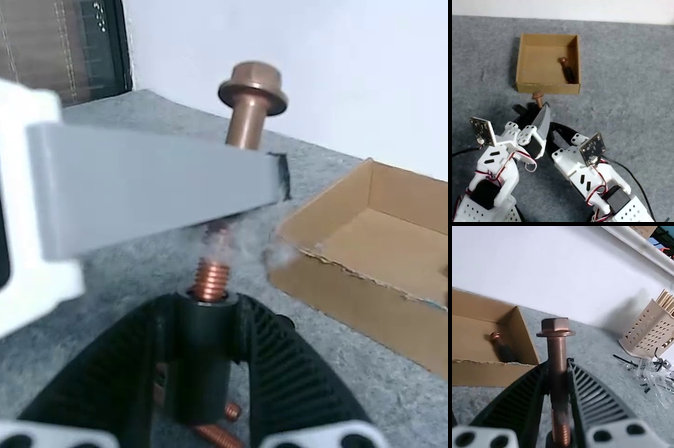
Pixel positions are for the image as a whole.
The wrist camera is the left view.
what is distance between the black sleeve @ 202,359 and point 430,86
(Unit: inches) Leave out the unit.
16.1
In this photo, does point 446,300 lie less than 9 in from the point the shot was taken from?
no
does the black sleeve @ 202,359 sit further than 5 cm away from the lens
yes
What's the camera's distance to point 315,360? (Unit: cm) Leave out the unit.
9.5
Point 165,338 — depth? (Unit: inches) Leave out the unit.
4.5
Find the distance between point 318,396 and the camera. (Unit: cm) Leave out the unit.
8.5
